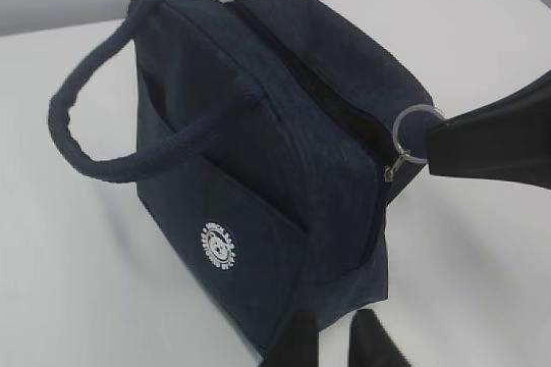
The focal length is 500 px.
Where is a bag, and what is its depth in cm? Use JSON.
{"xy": [267, 169], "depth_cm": 28.1}
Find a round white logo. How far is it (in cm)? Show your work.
Location: (217, 241)
Endpoints: (207, 223), (230, 268)
Apparent size = √((230 − 207)² + (268 − 223)²) = 51 px
Real size ≈ 3.5 cm
Distance = focal length × real size ÷ apparent size = 500 × 3.5 ÷ 51 = 34.3 cm
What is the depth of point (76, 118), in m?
0.488
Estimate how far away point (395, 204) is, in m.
0.512
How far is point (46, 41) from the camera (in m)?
0.539
